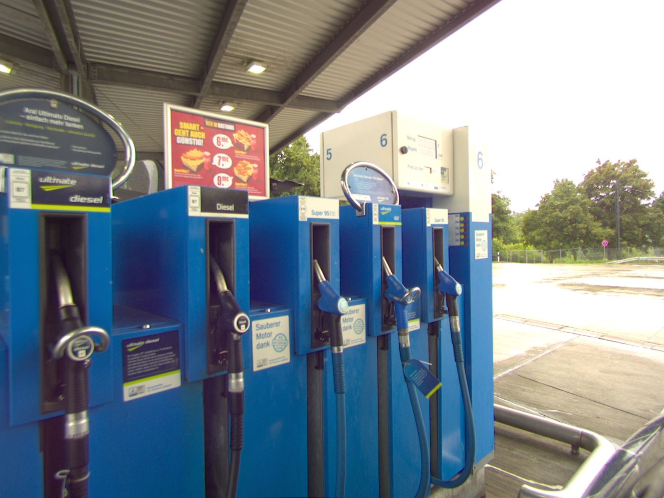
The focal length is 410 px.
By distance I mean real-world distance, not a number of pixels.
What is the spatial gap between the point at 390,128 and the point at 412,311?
8212 millimetres

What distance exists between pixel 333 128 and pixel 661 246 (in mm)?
64562

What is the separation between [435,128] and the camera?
1813mm

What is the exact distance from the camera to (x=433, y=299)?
11.6 m

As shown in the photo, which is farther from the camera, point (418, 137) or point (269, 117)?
point (418, 137)

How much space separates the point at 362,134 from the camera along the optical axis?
6.64ft

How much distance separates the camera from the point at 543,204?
53.4 meters

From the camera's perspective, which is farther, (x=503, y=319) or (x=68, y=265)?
(x=503, y=319)

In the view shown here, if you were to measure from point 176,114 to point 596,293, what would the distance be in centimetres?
1530

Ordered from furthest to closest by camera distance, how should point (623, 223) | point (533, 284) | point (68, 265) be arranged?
point (623, 223) > point (533, 284) > point (68, 265)

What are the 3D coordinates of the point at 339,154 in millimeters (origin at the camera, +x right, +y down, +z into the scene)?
(36, -493, 2240)

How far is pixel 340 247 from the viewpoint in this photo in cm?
178

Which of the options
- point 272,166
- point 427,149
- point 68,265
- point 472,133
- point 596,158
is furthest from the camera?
point 596,158

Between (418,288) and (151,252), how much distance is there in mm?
12936

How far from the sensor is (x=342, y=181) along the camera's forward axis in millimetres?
1874

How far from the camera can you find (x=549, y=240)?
55135mm

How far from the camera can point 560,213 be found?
50.9 meters

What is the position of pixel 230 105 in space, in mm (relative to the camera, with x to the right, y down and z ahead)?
(-334, -457, 1335)

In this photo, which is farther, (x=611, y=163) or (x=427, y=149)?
(x=611, y=163)

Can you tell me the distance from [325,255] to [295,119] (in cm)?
72

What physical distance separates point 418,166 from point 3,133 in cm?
1533

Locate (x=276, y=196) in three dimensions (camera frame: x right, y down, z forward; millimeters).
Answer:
(-212, -192, 1554)

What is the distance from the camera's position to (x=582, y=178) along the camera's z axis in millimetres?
51832
